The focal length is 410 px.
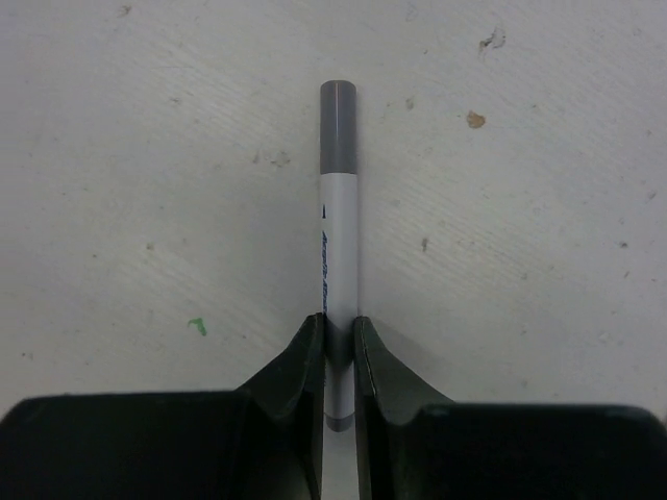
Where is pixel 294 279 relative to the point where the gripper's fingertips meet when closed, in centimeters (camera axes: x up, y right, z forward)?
(0.9, -1.6, 0.2)

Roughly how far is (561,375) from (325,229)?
0.106 meters

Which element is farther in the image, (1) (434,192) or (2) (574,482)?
(1) (434,192)

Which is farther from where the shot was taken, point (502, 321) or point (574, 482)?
point (502, 321)

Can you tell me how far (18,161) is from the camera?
0.146 meters

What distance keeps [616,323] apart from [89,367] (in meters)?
0.202

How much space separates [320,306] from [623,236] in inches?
4.52

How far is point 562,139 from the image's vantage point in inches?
5.71

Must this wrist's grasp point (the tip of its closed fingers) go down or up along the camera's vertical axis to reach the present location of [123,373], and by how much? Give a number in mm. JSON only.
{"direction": "down", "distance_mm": 27}

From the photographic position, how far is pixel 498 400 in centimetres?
15.8

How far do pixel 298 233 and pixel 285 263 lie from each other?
0.47 inches

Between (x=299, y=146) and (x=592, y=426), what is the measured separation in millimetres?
130

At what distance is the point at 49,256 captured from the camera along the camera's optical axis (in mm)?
151

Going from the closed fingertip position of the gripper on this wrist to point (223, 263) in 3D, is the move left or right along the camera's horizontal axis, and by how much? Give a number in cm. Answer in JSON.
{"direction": "left", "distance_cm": 4.2}

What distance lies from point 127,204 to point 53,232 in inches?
1.19

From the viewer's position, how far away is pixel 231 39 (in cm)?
14.1

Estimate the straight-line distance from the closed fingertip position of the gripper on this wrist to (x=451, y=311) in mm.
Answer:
43

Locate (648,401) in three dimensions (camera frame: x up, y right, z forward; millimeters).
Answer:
(-56, 119, 158)

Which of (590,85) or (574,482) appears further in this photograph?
(590,85)

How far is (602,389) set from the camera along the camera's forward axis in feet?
0.515

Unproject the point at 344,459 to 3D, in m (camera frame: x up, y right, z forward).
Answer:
(-0.080, 0.001, 0.161)

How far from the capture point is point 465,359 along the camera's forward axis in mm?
155

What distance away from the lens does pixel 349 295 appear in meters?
0.143

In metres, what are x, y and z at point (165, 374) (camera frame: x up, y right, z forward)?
(-0.045, -0.068, 0.156)

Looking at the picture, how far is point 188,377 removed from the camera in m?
0.156
